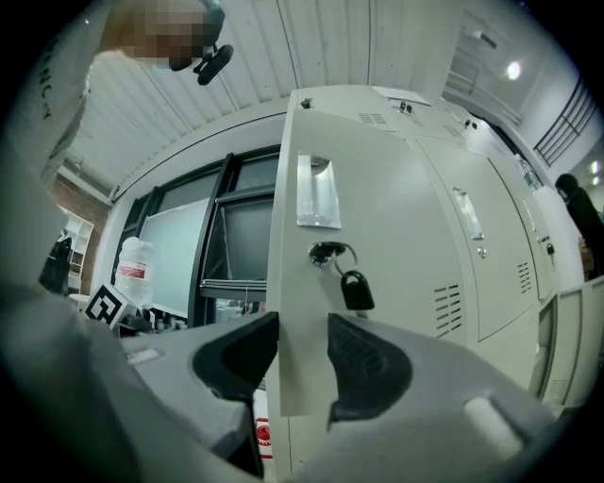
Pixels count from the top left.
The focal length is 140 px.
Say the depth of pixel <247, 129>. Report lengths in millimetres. 1259 mm from the camera.
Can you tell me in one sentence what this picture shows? A fisheye view shows a gripper with black-tipped jaws in front of pale metal lockers, one with a key hanging from its lock, in a room with dark-framed windows and a person leaning in at the upper left.
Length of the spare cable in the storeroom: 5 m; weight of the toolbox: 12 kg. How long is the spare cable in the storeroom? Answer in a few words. 5 m
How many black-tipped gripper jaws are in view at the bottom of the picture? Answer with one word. Two
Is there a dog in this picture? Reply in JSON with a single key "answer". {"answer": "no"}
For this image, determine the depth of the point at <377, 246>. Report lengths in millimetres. Depth: 134 mm.
